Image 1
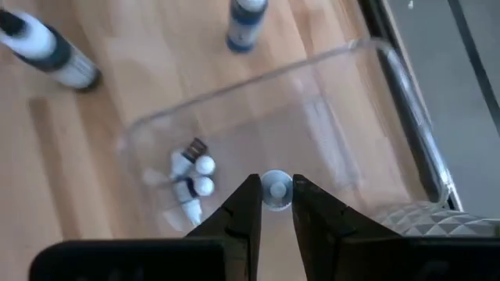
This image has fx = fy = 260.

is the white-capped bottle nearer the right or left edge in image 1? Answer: left
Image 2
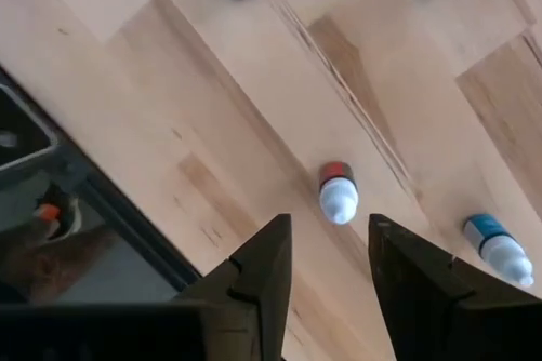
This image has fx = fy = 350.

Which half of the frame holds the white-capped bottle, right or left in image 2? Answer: right
